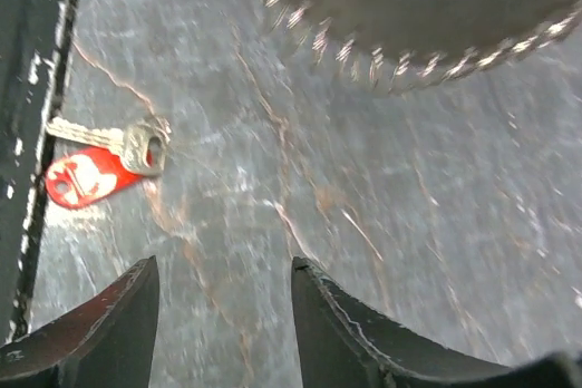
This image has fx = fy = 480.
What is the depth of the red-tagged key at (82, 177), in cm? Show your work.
Actual span ≈ 3.4 cm
Edge pixels: (48, 193), (120, 161)
Span in the image = √((120 - 48)² + (193 - 161)²) = 79 px
Distance = focal length × actual span / span in the image = 480 × 3.4 / 79 = 20.7 cm
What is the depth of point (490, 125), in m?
0.321
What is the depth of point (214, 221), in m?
0.228
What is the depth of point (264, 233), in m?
0.236
